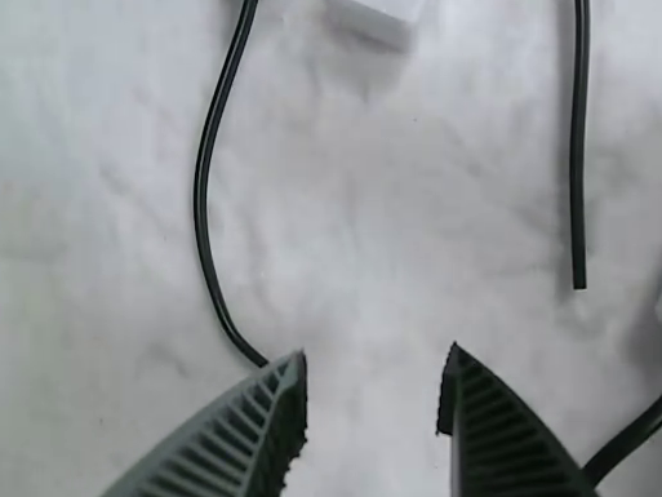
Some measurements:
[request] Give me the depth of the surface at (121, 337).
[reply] 190 mm.
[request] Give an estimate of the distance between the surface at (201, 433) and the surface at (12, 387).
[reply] 130 mm.
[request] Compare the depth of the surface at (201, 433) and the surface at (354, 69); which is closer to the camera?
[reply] The surface at (201, 433).
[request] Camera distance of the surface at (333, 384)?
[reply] 175 mm.
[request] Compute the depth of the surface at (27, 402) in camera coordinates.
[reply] 193 mm.
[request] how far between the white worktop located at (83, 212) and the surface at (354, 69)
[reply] 101 mm.
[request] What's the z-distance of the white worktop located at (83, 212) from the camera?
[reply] 197 mm.
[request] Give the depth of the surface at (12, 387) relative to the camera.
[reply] 195 mm.
